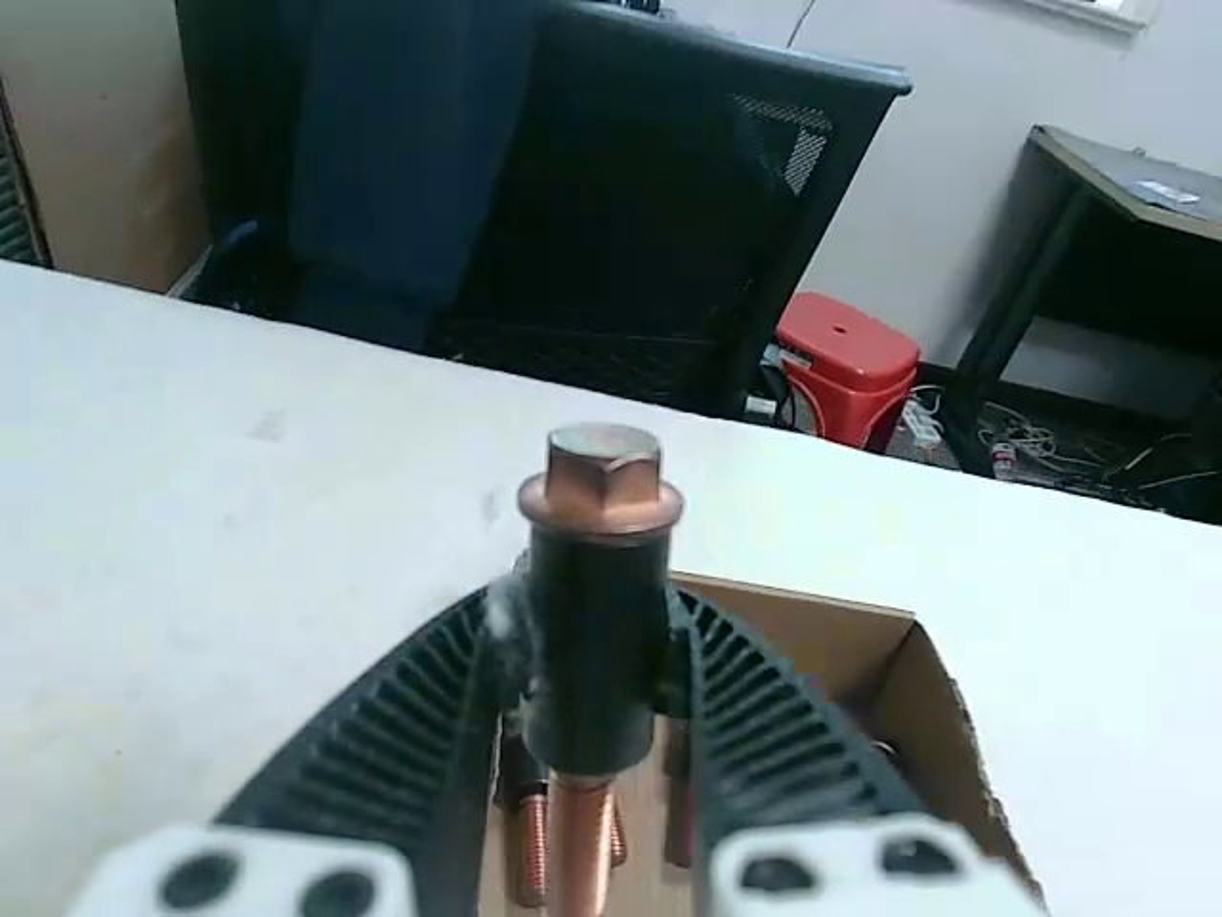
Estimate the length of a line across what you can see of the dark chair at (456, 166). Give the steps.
Real size ≈ 49.9 cm
Endpoints: (192, 108), (818, 246)
Size in pixels = √((818 − 192)² + (246 − 108)²) = 641 px
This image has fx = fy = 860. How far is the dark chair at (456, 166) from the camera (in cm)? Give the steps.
Distance from the camera = focal length × real size ÷ size in pixels = 860 × 49.9 ÷ 641 = 66.9 cm
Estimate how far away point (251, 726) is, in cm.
28.3
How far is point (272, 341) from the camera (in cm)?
48.6
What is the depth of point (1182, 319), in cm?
235.7
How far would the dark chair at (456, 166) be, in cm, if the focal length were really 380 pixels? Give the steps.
Distance from the camera = focal length × real size ÷ size in pixels = 380 × 49.9 ÷ 641 = 29.6 cm
